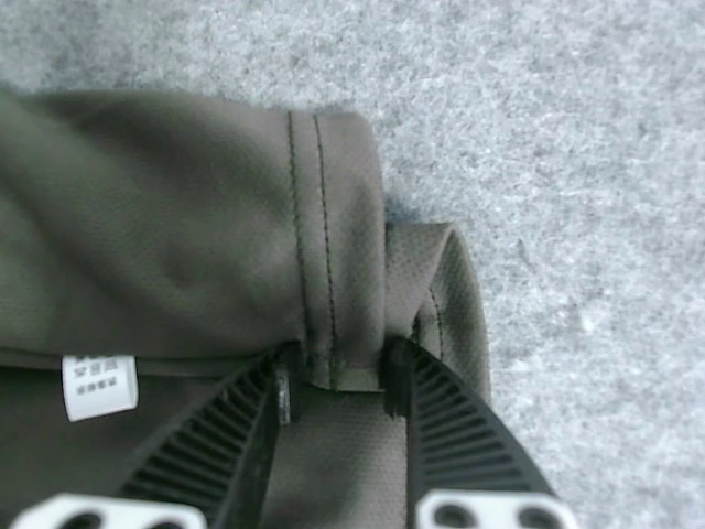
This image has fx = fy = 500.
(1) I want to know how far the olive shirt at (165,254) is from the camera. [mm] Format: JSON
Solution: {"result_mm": 113}
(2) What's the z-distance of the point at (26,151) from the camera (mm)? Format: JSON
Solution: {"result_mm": 115}
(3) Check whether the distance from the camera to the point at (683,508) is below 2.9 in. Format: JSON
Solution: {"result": false}
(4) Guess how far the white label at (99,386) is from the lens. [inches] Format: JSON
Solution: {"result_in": 4.5}
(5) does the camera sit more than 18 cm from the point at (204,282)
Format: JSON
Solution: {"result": false}
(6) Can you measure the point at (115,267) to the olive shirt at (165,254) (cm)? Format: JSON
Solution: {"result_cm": 1.1}
